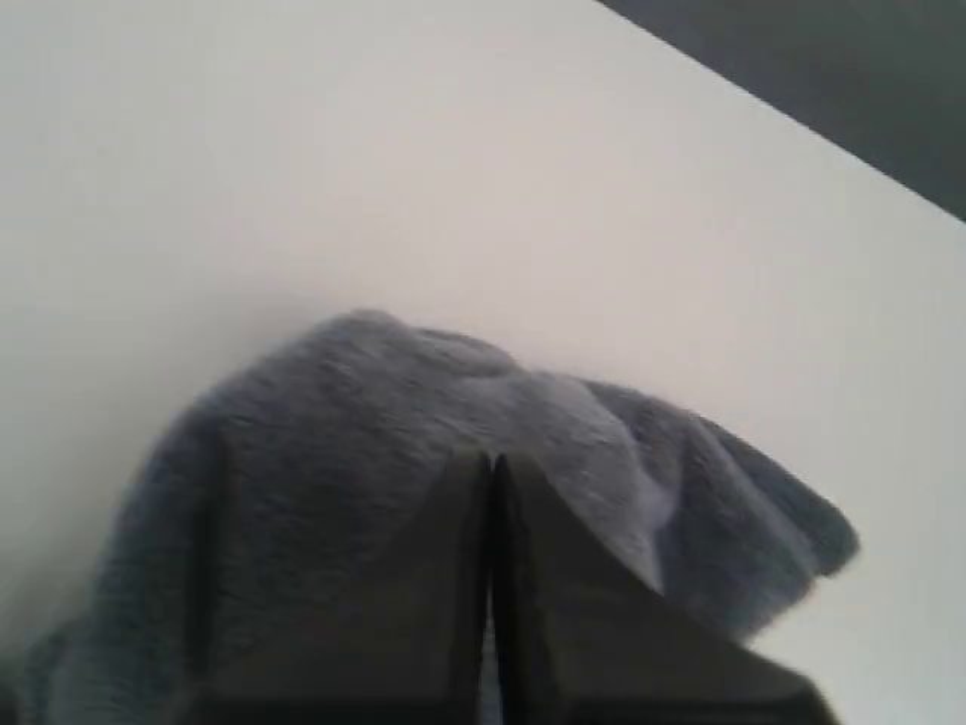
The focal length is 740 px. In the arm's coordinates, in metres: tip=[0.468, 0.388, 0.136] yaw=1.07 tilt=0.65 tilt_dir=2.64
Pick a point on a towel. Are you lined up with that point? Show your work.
Towel: pixel (323, 444)
Where the gripper would land if lowered vertically: (474, 550)
Error right in the image ≈ -0.038 m
Error up in the image ≈ 0.022 m
Image right, in the arm's axes = (cos(yaw), sin(yaw)) = (cos(1.07), sin(1.07)) = (0.480, 0.877)
Image up, in the arm's axes = (-sin(yaw), cos(yaw)) = (-0.877, 0.480)
Move = error right × image right + error up × image up = -0.038 × (0.480, 0.877) + 0.022 × (-0.877, 0.480) = (-0.038, -0.023) m
Goal = tip + move = (0.468, 0.388) + (-0.038, -0.023) = (0.430, 0.365) m
Length of the move = √((-0.038)² + (-0.023)²) = 0.044 m
Lined up (within 0.02 m)? 0.044 ≥ 0.02, so no
